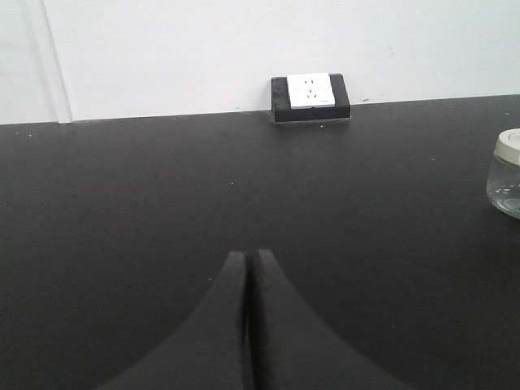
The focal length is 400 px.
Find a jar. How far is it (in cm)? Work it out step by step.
Position in the image: (504, 171)
Edges: (503, 132), (503, 211)
Span in the image = 211 - 132 = 79 px
Physical span ≈ 8.5 cm
Distance = focal length · physical span / span in the image = 400 · 8.5 / 79 = 43.0 cm
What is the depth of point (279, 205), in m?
0.480
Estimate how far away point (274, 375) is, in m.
0.062
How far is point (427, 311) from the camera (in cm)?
31.6
